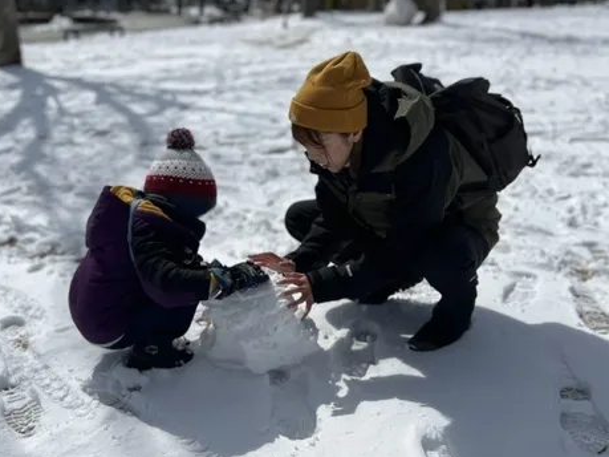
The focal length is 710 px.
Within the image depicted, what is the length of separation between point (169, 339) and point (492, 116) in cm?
131

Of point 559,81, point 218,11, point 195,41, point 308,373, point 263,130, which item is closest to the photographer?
point 308,373

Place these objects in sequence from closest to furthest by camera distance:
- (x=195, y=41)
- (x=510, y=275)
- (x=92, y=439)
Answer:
(x=92, y=439), (x=510, y=275), (x=195, y=41)

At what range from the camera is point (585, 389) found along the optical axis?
2326 mm

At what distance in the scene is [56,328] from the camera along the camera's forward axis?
2609mm

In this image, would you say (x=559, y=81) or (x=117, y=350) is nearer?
(x=117, y=350)

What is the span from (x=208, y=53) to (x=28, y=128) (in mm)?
6150

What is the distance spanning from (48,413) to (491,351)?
1.49 m

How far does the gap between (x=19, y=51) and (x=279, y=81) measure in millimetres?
3937

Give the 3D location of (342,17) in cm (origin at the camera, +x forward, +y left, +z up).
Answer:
(2103, -108, 606)

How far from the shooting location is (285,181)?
4.55 m

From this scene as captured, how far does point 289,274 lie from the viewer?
244cm

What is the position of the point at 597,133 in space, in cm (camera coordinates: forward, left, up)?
(567, -222, 72)

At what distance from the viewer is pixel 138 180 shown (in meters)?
4.42

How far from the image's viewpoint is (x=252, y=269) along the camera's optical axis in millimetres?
2313

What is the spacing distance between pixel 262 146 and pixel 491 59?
539cm

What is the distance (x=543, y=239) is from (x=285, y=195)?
1.46 meters

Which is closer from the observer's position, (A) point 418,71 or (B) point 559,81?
(A) point 418,71

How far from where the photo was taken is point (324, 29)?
14909 millimetres

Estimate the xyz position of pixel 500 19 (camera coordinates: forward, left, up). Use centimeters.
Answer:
(1785, -469, 502)

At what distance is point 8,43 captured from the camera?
31.3 feet

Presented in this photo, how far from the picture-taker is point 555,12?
19.0 metres

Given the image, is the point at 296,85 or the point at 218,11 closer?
the point at 296,85
